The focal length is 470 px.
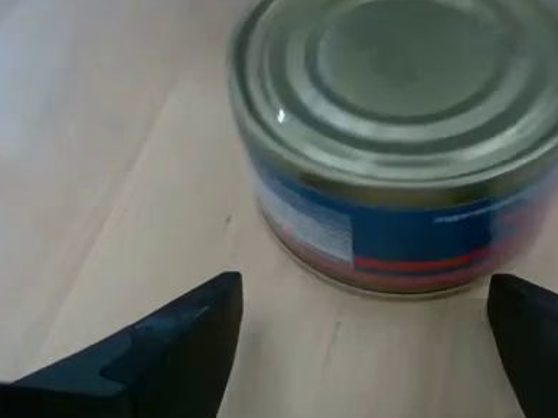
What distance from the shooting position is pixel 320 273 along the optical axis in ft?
0.389

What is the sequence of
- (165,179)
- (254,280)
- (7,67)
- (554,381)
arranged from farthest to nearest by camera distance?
(7,67), (165,179), (254,280), (554,381)

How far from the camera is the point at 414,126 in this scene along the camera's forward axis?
8.5 cm

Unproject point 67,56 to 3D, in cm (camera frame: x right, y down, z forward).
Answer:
(-8.0, -5.8, 18.3)

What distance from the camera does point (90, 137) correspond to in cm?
15.8

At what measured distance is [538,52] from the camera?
0.090 meters

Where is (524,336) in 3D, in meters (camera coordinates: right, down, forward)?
(0.047, 0.024, 0.085)

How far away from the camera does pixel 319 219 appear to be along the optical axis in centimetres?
9.4

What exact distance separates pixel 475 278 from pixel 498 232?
0.019 metres

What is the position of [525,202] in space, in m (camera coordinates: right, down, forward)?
(0.049, -0.001, 0.089)

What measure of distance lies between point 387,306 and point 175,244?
0.060 meters

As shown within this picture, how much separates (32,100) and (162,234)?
0.082 metres

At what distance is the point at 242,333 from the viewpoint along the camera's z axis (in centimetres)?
11.4

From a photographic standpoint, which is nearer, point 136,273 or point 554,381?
point 554,381

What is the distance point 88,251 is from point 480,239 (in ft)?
0.340

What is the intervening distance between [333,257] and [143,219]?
0.062 metres

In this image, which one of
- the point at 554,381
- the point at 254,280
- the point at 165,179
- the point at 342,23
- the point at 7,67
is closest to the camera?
the point at 554,381

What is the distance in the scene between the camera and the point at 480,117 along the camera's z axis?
0.276 ft

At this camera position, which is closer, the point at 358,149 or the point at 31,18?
the point at 358,149

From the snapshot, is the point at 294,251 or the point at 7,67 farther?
the point at 7,67

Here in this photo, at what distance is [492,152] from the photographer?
0.265ft

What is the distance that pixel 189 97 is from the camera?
160 millimetres

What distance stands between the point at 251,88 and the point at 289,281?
5.0cm
